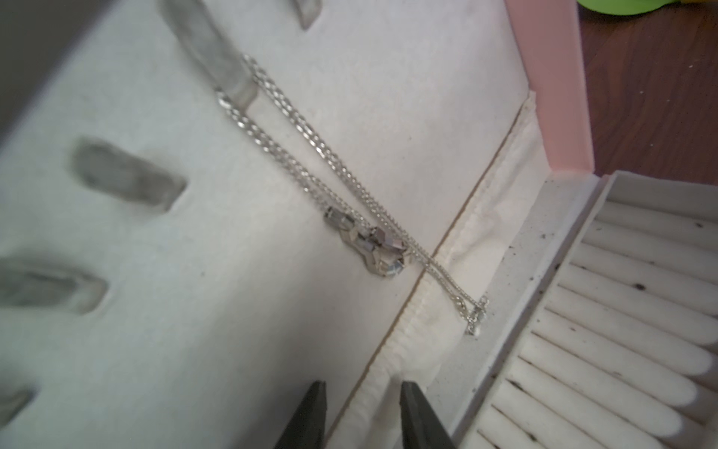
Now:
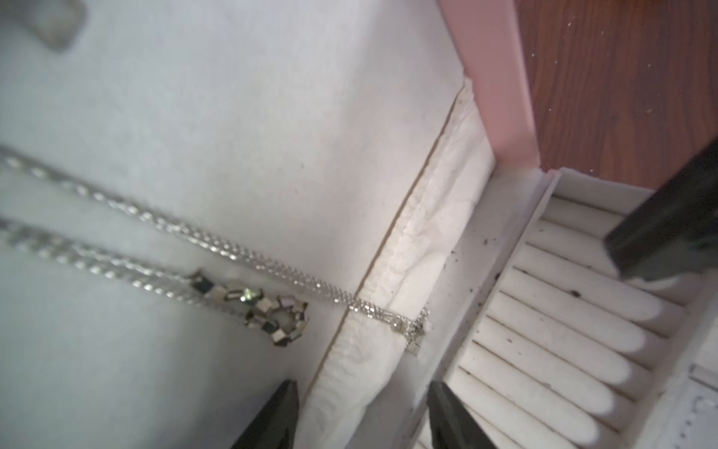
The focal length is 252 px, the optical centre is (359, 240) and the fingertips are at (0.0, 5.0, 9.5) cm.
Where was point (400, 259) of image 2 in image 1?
[469, 234]
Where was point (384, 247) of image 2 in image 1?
[458, 221]
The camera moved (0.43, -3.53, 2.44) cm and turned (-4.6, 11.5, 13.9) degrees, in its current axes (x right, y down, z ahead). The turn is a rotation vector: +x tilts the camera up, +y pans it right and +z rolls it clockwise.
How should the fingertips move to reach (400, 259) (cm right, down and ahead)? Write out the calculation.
In image 1: (469, 234)
Lens distortion: small
With the camera's turn undone = (469, 234) rotated by (4.6, -11.5, -13.9) degrees = (407, 196)
Shift in y = 196 - 259 = -63 px
Pixels from centre = 196 - 240 = -44 px
Depth = (focal length · move down - pixels from centre · move ahead) / shift = (252 · (-3.53) - (-44) · 2.44) / (-63) = (-889.56 - (-107.36)) / (-63) = -782.2 / (-63) = 12.4 cm
Right of the camera = (x - centre x) · depth / focal length = (400 - 359) · 12.4 / 252 = 2.0 cm
Down from the camera = (y - centre y) · depth / focal length = (259 - 240) · 12.4 / 252 = 0.9 cm
From the fingertips = (right, down, depth) - fingertips = (2.0, 0.9, 12.4) - (0.0, 5.0, 9.5) = (2.0, -4.1, 2.9) cm
Would closing now pinch that exact spot? no
